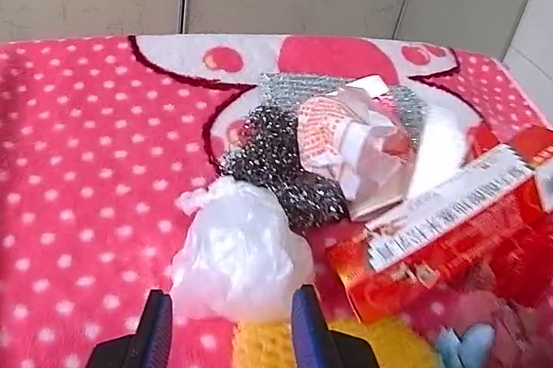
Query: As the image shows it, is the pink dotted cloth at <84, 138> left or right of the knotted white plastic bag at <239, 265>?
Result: left
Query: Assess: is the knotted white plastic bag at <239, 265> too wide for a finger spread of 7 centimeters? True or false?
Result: false
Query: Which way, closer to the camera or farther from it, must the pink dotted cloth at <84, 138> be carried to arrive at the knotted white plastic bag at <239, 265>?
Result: closer
